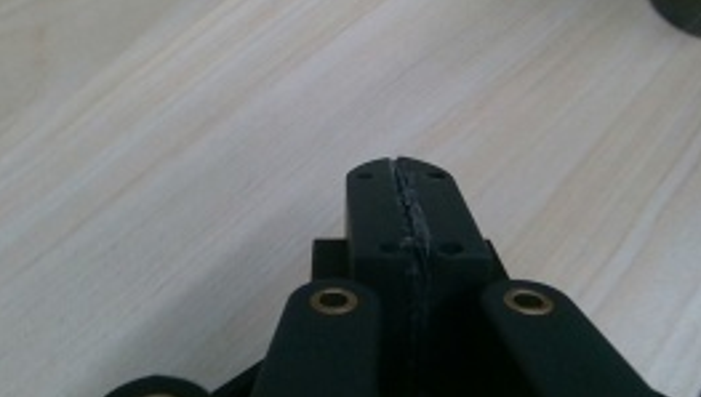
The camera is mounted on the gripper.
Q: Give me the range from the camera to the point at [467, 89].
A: 18.2cm.
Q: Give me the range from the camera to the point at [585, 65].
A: 19.1cm.
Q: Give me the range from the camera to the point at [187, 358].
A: 14.2cm.
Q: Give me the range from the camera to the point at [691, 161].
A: 18.0cm.
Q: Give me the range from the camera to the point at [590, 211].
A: 16.9cm.
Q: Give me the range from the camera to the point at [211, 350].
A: 14.3cm.
